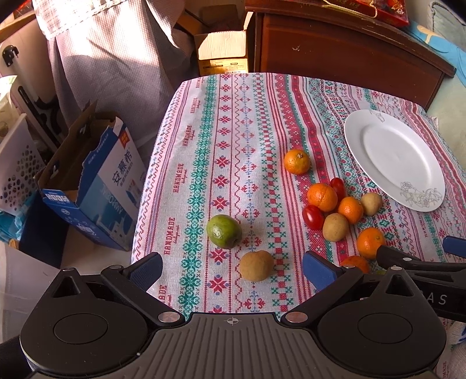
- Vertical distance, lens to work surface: 19.7cm
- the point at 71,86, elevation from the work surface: 3.2cm
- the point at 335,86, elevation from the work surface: 1.6cm
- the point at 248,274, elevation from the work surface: 1.8cm
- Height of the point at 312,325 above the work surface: 12.8cm
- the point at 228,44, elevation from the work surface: 2.7cm
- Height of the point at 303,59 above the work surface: 4.9cm
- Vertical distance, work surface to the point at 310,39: 9.5cm
